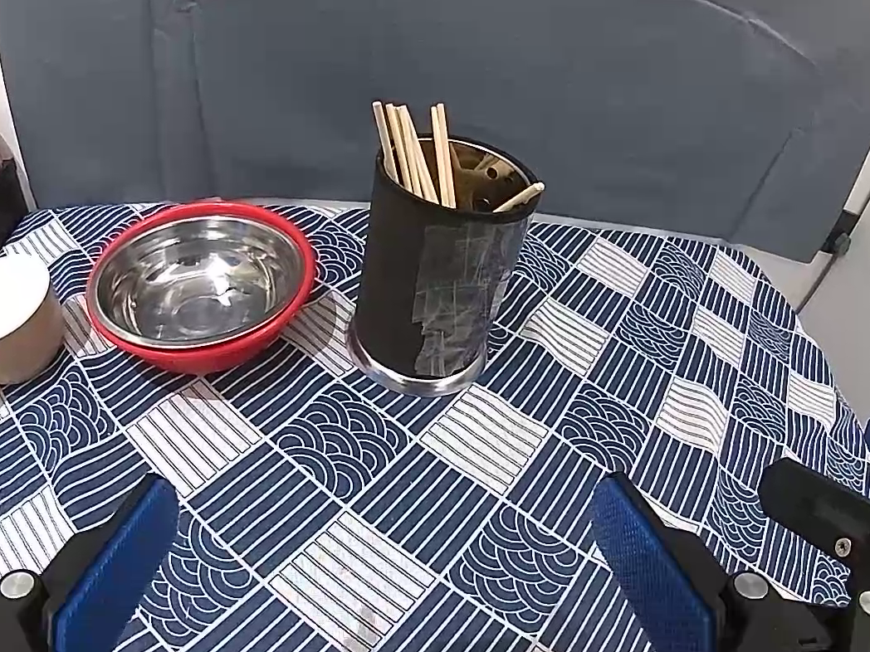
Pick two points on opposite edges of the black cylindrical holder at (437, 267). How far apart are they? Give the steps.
True size ≈ 19.2 cm
Edge pixels: (423, 394), (463, 140)
Size in pixels = √((463 - 423)² + (394 - 140)²) = 257 px
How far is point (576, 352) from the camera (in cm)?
44.0
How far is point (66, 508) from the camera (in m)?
0.28
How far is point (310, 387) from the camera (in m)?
0.38
